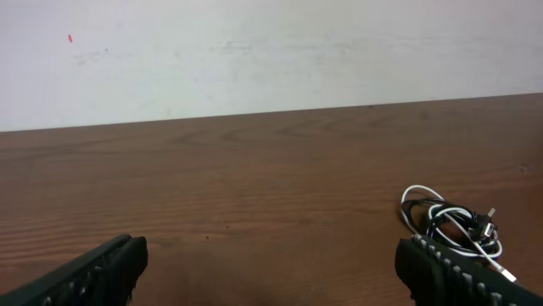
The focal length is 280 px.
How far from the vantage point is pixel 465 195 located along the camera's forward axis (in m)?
0.387

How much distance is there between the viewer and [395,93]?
2.135 ft

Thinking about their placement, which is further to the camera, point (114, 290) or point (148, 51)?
point (148, 51)

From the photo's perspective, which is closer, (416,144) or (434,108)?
(416,144)

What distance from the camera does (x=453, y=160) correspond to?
1.526 ft

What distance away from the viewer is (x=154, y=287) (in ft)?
0.853

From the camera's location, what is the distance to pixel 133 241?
85mm

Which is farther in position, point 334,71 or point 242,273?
point 334,71

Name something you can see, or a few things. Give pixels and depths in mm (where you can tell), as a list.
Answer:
- black cable (441, 223)
- white cable (417, 187)
- plain white wall (254, 51): 536 mm

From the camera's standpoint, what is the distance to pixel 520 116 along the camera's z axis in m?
0.635

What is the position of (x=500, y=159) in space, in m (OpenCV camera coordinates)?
(0.392, 0.010, 0.471)

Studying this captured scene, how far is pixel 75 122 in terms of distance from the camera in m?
0.539

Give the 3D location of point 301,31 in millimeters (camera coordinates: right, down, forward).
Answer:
(55, -238, 536)

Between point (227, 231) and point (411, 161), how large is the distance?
32.7 cm

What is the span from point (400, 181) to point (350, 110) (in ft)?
0.876

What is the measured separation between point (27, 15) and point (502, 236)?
29.69 inches

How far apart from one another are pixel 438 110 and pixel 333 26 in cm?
32.8

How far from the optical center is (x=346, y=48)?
572 millimetres
